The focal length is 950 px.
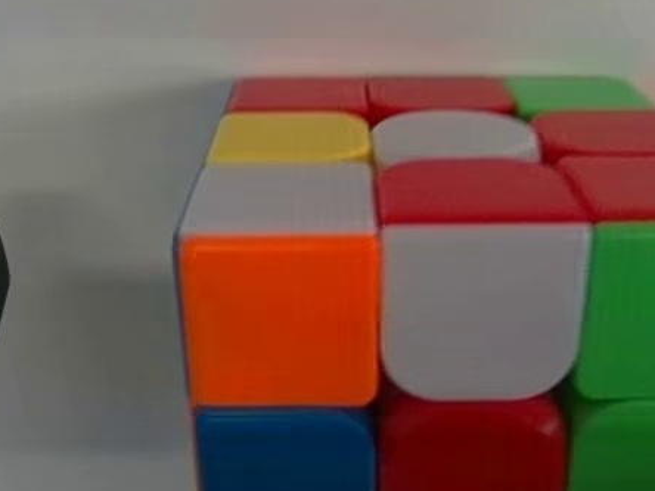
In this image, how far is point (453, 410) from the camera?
0.297 ft

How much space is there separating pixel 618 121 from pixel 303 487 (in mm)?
56

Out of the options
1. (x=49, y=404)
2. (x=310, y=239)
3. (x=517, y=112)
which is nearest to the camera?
(x=310, y=239)

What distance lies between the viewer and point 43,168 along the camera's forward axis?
0.143m

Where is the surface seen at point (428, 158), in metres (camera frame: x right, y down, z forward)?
(0.010, -0.009, 0.099)

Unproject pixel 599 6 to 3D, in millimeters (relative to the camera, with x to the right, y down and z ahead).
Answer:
(38, -33, 135)

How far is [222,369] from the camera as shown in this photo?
88 mm

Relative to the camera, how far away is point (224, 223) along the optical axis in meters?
0.086

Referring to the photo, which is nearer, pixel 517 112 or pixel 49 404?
pixel 517 112

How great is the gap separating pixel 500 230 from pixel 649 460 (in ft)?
0.095

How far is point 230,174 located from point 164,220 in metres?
0.052

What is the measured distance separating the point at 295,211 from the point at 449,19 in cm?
5.8

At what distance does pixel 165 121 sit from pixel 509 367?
72 mm

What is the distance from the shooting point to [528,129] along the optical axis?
0.107m

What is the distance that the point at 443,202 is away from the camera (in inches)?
3.47

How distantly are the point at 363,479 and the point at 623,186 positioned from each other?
3.8 centimetres

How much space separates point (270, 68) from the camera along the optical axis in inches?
5.42

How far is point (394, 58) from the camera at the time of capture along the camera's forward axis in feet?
0.450

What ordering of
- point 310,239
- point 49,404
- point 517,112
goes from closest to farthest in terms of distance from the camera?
point 310,239 < point 517,112 < point 49,404

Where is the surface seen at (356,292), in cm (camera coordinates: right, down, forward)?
(0.3, 0.4, 8.6)

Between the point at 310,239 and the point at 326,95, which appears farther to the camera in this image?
the point at 326,95

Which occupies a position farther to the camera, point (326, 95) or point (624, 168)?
point (326, 95)

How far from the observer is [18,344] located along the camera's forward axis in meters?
0.154
